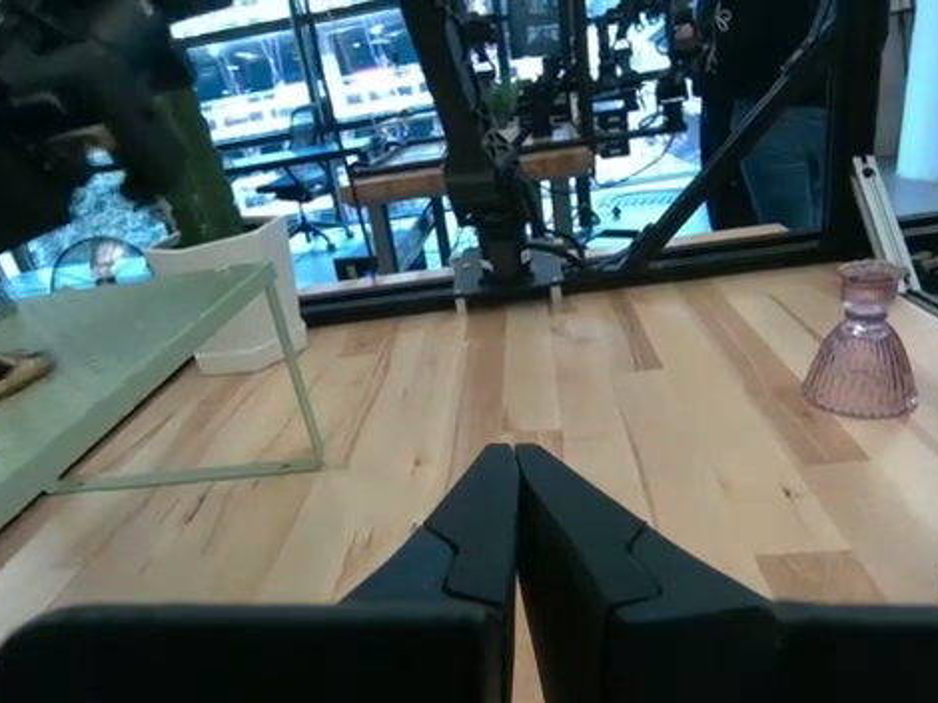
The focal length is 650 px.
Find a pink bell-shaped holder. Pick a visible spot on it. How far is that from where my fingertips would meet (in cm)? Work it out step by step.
Where the fingertips would meet: pixel (517, 479), depth ≈ 11.0 cm
Pink bell-shaped holder: pixel (859, 382), depth ≈ 42.8 cm
Ahead = object depth - fingertip depth = 42.8 - 11.0 = 31.8 cm
Right of the fingertips ≈ 25.8 cm
Down from the fingertips ≈ -0.8 cm
Distance = √(ahead² + right² + down²) = √(31.8² + 25.8² + (-0.8)²) = 41.0 cm
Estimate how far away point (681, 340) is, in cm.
59.0
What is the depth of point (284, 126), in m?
4.347
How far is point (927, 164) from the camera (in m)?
3.501
